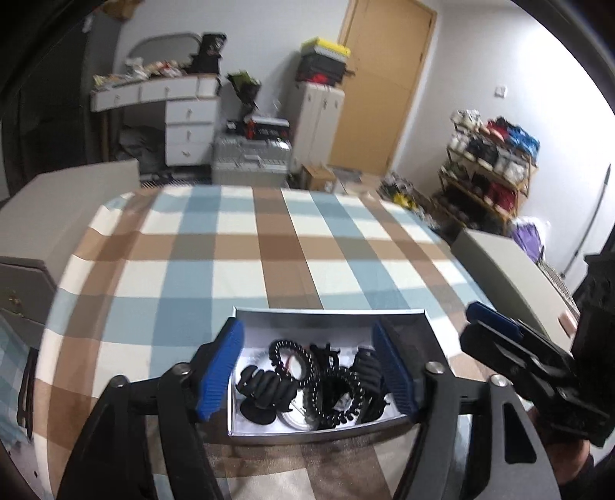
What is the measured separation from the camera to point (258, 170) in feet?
4.251

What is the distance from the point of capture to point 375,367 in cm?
17.7

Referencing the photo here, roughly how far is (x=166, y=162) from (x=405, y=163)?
2187mm

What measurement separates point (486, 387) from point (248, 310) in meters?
0.161

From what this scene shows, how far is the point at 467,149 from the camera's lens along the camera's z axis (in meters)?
1.138

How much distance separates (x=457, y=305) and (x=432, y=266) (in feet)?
0.323

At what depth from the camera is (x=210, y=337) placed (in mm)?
214

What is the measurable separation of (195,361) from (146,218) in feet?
1.160

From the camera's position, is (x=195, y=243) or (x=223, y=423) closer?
(x=223, y=423)

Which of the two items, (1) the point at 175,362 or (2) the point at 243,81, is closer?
(1) the point at 175,362

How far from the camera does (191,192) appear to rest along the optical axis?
41.9 cm

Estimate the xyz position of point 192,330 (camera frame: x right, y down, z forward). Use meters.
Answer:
(-0.117, 0.068, 0.213)

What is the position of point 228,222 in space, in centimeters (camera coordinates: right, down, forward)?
(-13.0, -6.7, 36.7)

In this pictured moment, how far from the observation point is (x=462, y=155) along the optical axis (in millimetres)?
1203

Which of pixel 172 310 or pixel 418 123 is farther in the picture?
pixel 418 123

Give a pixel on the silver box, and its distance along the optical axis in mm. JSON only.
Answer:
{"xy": [318, 432], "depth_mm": 115}

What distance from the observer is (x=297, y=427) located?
16.3 cm

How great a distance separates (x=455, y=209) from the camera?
1365 mm
